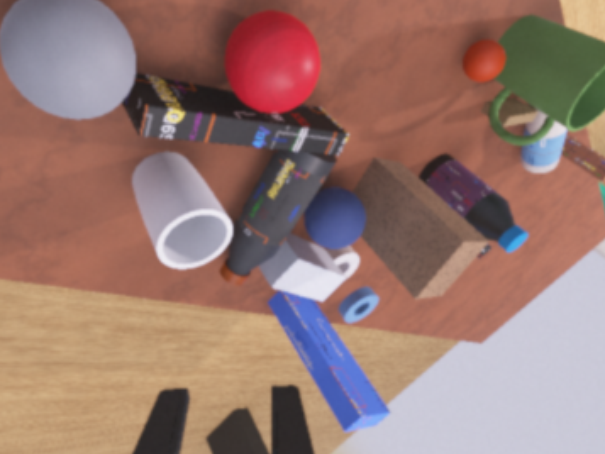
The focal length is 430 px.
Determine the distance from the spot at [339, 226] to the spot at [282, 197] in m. ~0.08 m.
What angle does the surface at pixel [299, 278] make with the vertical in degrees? ~90 degrees.
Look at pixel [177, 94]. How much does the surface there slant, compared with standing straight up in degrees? ~0 degrees.
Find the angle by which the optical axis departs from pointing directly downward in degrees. ~55 degrees.
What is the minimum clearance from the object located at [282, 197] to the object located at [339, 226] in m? ~0.02 m.
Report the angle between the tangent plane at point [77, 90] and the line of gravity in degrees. ~81 degrees.
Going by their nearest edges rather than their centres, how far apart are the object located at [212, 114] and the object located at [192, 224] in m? ~0.04 m.
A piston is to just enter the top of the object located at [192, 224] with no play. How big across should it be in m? ~0.05 m.
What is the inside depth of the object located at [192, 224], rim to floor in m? ~0.08 m.
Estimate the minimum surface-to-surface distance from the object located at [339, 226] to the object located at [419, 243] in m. ~0.01 m.
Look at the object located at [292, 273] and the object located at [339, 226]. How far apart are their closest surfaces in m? ~0.02 m.
